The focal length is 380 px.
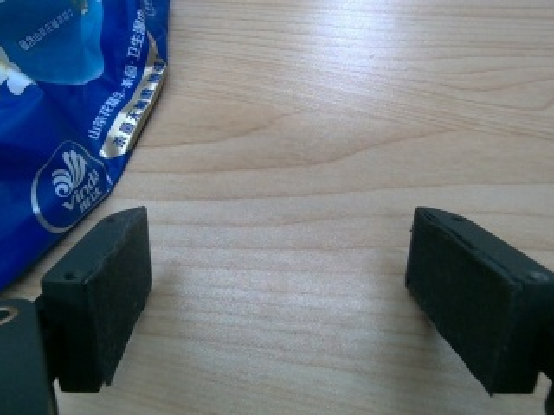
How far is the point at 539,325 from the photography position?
0.209 feet

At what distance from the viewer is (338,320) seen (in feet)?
0.333

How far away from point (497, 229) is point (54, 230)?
0.423 feet

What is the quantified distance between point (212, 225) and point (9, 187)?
2.17 inches

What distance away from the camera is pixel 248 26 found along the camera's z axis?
164mm

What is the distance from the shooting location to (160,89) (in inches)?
5.56

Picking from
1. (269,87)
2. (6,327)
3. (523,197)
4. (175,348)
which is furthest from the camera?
(269,87)

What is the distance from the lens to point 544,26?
0.535ft

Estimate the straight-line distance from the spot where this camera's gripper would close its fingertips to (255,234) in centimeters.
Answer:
0.7

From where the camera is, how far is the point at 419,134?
134 millimetres

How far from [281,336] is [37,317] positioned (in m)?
0.060

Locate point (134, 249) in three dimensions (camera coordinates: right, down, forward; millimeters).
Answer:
(-31, 9, 79)

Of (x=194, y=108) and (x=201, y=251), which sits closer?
(x=201, y=251)

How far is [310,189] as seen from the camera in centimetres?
12.2

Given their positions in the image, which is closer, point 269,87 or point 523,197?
point 523,197

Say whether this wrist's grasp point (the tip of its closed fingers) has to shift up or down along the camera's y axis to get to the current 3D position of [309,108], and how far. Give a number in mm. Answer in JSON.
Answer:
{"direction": "up", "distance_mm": 43}

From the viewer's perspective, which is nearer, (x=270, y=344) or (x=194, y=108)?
(x=270, y=344)

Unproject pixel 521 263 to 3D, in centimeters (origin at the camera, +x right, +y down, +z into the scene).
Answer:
(4.1, 1.0, 6.7)

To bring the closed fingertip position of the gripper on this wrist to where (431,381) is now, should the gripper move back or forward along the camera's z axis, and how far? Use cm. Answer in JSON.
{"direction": "back", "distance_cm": 1.8}

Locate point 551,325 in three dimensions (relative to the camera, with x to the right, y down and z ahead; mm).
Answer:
(44, 19, 64)

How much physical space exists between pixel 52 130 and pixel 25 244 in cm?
3.3

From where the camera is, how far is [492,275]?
0.066 m

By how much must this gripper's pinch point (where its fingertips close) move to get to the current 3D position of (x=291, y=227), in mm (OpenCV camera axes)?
(4, 0, 2)

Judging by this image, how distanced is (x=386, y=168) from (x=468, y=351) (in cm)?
6.7

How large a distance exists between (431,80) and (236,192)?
8.8cm

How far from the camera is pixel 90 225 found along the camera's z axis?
0.112 m

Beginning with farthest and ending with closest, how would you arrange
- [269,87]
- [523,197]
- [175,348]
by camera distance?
1. [269,87]
2. [523,197]
3. [175,348]
